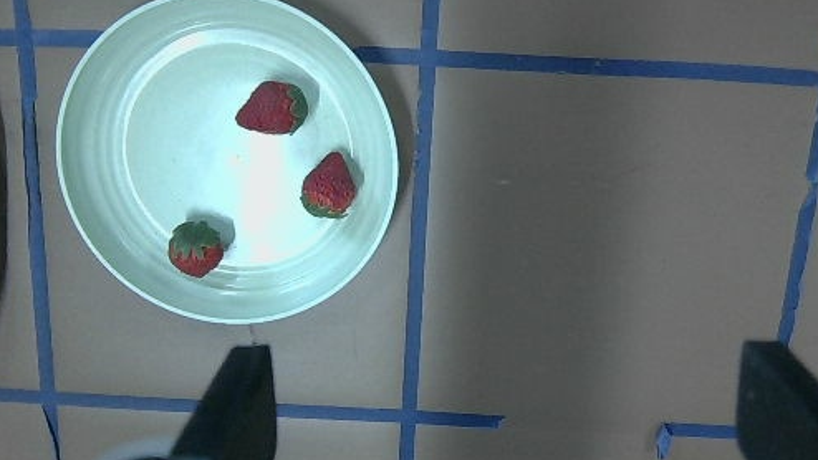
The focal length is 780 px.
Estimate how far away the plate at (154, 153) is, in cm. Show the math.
True size ≈ 19.5 cm
Opposite edges: (57, 156), (396, 156)
Size in pixels = 396 - 57 = 339 px
Distance from the camera = focal length * true size / size in pixels = 780 * 19.5 / 339 = 44.9 cm
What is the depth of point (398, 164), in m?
0.470
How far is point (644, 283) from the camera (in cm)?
48.6
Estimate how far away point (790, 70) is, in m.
0.454
